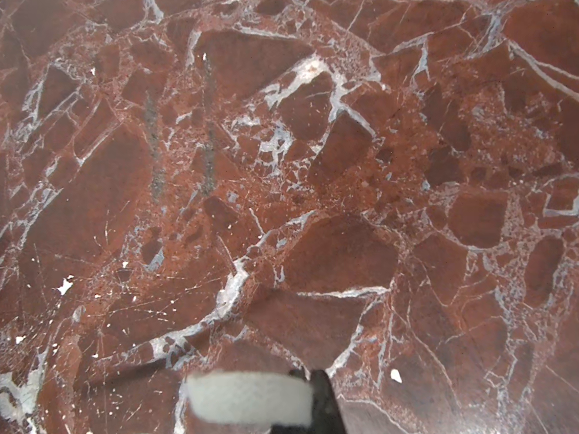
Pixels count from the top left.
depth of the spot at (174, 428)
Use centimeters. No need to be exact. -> roughly 24cm
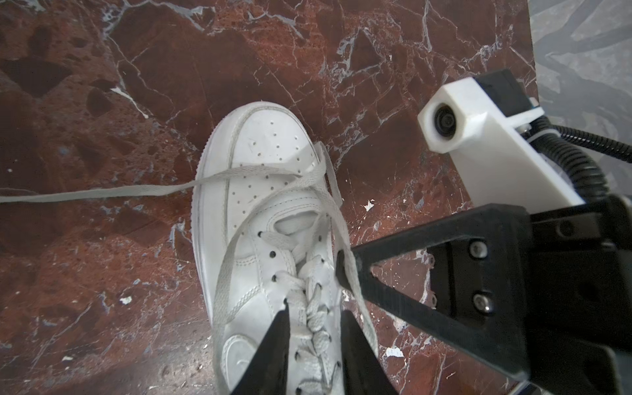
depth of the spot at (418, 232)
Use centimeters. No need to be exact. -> roughly 11cm
